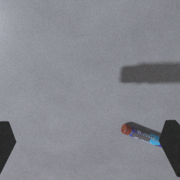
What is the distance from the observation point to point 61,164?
257mm

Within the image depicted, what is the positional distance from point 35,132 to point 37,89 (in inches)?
2.95

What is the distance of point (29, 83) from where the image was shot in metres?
0.18

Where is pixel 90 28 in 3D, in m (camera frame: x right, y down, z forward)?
(0.001, -0.061, 0.147)

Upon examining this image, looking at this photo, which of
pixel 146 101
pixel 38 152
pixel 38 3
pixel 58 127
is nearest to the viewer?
pixel 38 3

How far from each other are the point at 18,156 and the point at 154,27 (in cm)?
26.8

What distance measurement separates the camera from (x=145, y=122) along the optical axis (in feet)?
0.68

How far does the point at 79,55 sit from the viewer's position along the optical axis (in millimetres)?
161

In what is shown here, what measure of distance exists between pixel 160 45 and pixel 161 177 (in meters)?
0.24

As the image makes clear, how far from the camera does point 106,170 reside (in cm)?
26.4

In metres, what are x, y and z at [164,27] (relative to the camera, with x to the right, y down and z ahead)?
(0.072, -0.061, 0.146)

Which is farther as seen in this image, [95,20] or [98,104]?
[98,104]

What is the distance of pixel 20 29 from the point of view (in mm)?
149

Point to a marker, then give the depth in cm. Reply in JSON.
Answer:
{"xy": [140, 134], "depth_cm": 20.3}

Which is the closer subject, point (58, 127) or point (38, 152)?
point (58, 127)

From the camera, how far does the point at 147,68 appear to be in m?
0.17

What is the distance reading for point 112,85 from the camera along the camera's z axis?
179mm

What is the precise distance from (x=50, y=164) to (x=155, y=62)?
0.749ft
